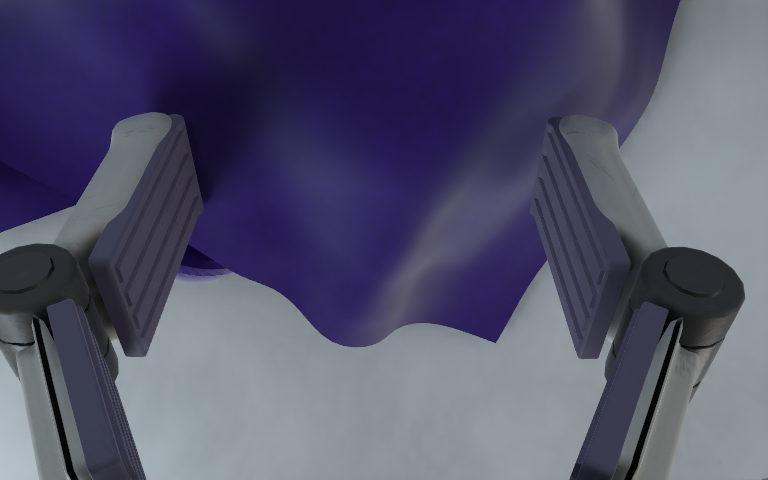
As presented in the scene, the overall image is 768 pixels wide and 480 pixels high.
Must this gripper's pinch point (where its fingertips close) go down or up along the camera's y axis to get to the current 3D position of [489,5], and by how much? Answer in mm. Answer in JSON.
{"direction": "up", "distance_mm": 28}

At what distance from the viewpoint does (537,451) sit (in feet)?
0.700

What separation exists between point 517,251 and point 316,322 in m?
0.058

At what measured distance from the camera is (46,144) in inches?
5.64

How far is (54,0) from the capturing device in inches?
5.27

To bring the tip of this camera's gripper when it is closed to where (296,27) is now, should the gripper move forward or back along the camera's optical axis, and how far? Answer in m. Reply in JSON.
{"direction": "back", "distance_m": 0.019}

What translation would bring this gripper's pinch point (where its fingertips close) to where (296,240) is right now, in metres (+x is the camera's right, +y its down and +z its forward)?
(-0.016, 0.011, 0.016)

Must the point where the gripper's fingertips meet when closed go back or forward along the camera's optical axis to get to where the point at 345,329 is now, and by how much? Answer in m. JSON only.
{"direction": "forward", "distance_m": 0.020}

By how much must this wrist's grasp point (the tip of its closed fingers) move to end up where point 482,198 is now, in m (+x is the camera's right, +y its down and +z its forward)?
(0.026, 0.002, 0.015)

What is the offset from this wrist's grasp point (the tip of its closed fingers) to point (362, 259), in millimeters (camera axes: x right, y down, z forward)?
(-1, 15, 9)

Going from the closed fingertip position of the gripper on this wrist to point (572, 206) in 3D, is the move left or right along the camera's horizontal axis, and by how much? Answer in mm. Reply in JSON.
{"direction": "right", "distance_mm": 37}

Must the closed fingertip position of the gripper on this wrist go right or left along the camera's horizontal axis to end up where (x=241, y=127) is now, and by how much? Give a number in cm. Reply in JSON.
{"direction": "left", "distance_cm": 2.6}

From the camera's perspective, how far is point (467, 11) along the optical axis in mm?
112

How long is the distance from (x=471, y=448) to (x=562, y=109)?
121 mm

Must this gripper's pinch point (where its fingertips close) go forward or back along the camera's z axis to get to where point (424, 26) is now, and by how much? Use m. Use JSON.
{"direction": "back", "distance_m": 0.023}

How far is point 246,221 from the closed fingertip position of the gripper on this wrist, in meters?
0.031

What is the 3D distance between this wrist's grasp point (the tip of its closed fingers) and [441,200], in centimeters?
1.6

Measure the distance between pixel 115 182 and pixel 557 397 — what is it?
14.7 cm

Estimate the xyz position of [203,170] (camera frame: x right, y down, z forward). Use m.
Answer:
(-0.040, -0.015, 0.145)

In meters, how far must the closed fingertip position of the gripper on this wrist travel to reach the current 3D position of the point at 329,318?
0.037
